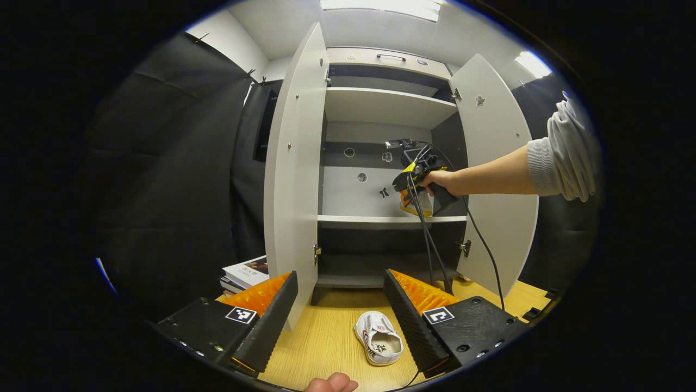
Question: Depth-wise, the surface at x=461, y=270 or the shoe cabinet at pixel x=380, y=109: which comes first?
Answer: The surface at x=461, y=270 and the shoe cabinet at pixel x=380, y=109 differ in depth, and the closer of them is the surface at x=461, y=270.

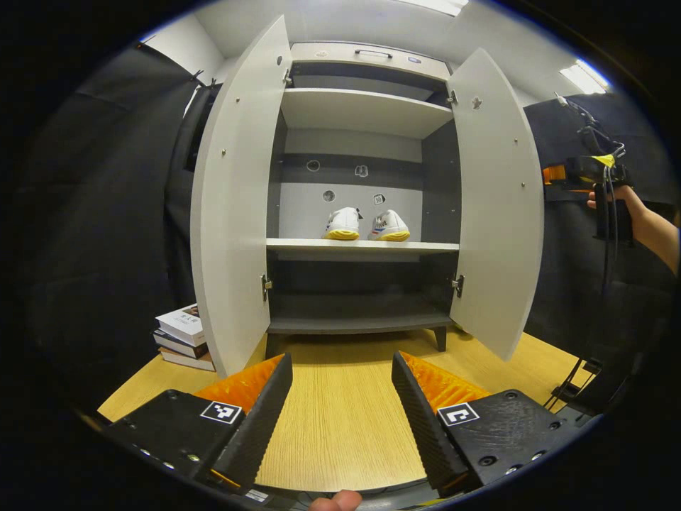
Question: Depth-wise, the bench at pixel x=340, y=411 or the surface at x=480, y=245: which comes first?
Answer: The bench at pixel x=340, y=411 and the surface at x=480, y=245 differ in depth, and the closer of them is the bench at pixel x=340, y=411.

